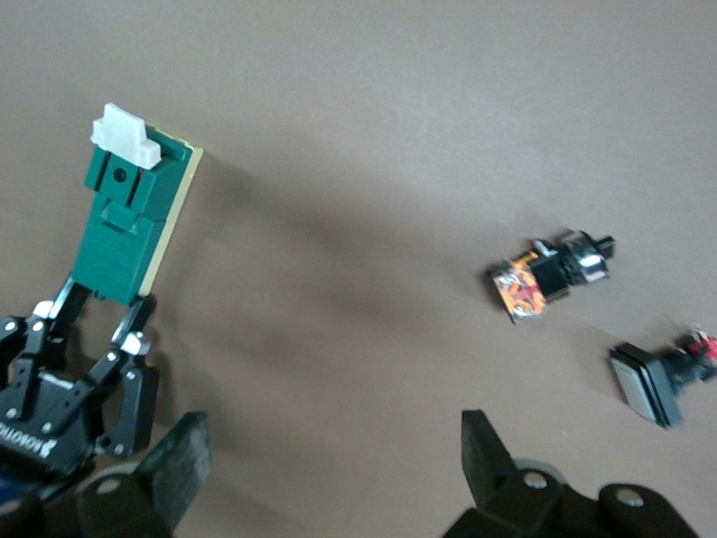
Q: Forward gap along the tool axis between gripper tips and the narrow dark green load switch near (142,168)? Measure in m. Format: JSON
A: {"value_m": 0.109}
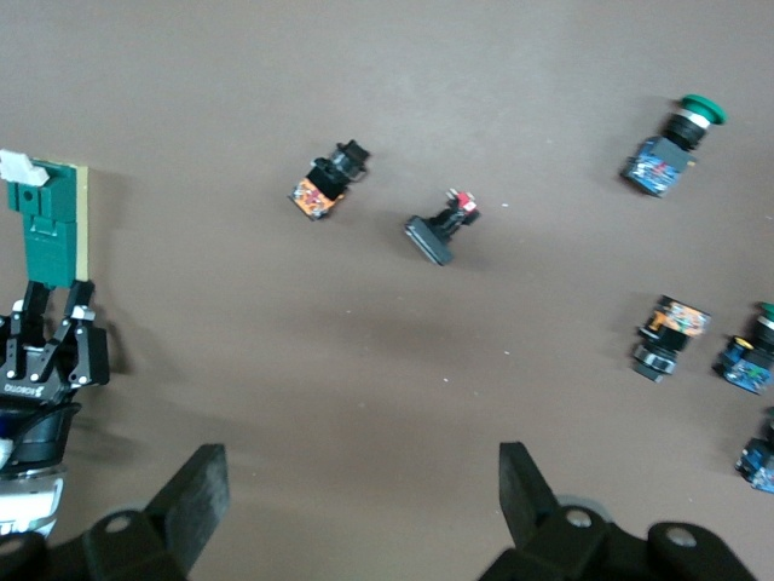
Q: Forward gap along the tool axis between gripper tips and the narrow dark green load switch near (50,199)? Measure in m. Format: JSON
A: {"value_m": 0.277}
